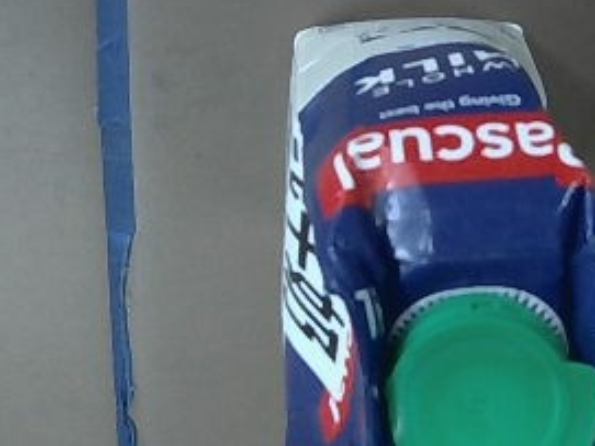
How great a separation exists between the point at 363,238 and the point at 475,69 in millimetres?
48

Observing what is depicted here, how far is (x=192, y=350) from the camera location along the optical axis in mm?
381

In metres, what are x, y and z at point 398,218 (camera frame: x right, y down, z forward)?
(0.017, -0.001, 0.171)

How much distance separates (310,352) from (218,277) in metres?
0.139

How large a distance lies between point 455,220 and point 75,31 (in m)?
0.204

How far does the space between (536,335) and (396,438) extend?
28 millimetres

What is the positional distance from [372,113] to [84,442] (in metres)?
0.250

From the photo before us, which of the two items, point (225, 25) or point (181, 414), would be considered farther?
point (181, 414)

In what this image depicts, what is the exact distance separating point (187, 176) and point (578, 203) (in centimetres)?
20.5

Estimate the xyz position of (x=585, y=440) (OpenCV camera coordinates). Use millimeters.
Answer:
(47, 35, 163)

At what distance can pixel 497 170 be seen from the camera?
0.172m

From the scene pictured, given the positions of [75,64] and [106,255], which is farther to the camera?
[106,255]

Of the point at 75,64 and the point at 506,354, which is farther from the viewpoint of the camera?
the point at 75,64

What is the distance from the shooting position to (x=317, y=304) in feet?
0.754

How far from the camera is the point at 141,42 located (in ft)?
1.109

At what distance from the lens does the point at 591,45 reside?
12.92 inches

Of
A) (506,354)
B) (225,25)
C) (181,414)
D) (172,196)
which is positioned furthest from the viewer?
(181,414)

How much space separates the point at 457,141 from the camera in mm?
176

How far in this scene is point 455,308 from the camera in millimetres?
165

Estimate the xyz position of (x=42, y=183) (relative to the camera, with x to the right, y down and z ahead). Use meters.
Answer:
(-0.085, -0.014, 0.359)

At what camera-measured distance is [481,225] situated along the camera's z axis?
16.9 centimetres

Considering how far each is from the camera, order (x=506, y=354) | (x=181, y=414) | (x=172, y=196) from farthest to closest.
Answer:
1. (x=181, y=414)
2. (x=172, y=196)
3. (x=506, y=354)

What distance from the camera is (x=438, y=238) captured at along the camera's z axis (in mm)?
169
